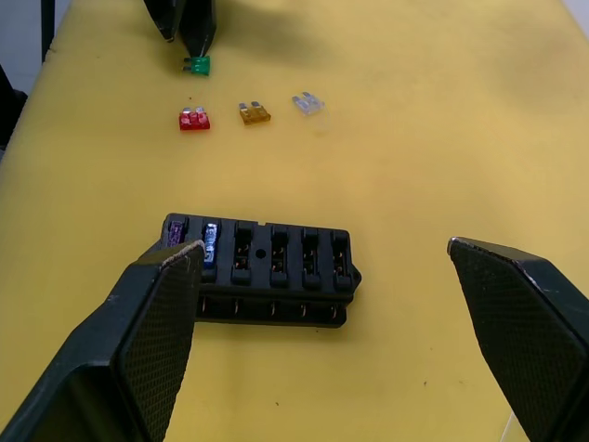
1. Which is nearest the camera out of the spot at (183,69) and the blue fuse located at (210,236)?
blue fuse located at (210,236)
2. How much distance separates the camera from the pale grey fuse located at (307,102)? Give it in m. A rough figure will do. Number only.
0.26
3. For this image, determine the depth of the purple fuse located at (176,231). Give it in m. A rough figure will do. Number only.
0.17
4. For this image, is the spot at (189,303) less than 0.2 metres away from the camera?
Yep
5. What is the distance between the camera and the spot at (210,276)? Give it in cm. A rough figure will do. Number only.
15
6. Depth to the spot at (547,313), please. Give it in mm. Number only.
64
